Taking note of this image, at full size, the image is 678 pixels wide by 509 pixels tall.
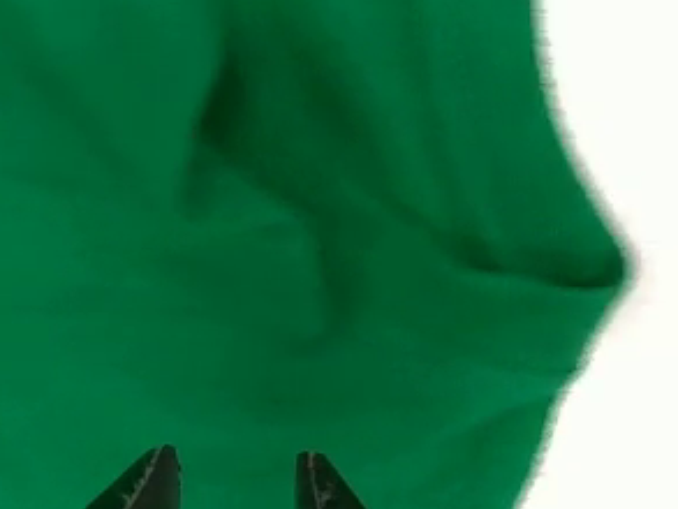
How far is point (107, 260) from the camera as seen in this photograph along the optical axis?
0.675ft

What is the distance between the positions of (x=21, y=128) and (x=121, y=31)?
0.031 meters

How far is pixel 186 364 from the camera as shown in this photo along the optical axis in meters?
0.209

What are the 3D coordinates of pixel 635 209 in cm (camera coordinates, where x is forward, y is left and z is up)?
(19.6, -6.1, 0.9)

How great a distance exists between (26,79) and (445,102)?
9.1cm

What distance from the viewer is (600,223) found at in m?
0.197

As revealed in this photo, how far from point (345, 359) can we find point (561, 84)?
7.3 cm

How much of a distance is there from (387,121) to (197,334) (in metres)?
0.063

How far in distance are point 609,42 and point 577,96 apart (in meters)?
0.012

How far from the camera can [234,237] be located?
203 millimetres

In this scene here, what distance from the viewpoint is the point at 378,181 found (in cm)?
19.9

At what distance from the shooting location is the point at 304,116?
7.81 inches

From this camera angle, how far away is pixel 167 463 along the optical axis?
0.140m

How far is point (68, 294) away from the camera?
208mm

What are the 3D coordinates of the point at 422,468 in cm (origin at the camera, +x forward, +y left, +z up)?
(20.7, -1.9, -5.0)

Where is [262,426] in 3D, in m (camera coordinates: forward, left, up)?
(0.210, 0.018, -0.041)

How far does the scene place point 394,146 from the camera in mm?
198

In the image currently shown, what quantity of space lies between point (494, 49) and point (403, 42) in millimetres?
18
